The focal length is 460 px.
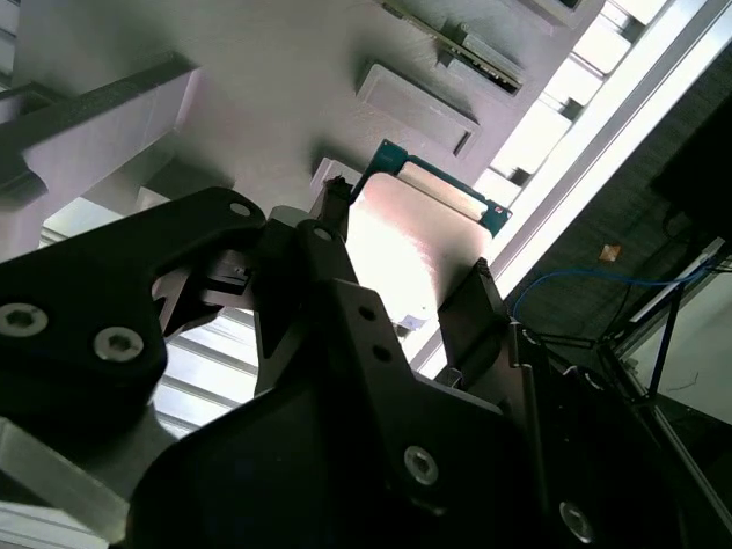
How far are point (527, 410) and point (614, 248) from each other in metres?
1.267

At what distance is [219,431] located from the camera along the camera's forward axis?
6.2 centimetres

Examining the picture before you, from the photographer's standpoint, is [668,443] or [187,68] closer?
[187,68]

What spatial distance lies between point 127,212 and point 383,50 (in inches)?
6.31

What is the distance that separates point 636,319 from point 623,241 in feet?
0.808

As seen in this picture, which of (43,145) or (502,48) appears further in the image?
(502,48)

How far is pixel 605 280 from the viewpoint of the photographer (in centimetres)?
124.4

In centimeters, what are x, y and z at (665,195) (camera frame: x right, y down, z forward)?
(70.1, -18.6, 106.5)

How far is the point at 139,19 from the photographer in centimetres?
19.6

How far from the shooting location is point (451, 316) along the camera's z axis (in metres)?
0.148

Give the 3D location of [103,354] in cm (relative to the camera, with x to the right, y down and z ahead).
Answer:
(-3.6, 1.1, 6.2)

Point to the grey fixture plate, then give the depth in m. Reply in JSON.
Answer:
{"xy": [283, 67], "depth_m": 0.206}

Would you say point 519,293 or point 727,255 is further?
point 519,293

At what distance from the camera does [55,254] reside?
74 mm

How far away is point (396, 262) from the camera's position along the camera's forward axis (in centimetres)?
14.4

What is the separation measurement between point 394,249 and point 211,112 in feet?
0.434

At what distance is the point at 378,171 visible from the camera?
5.38 inches

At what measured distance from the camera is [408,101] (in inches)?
8.06

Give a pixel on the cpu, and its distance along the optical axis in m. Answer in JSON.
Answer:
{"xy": [416, 247], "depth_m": 0.143}
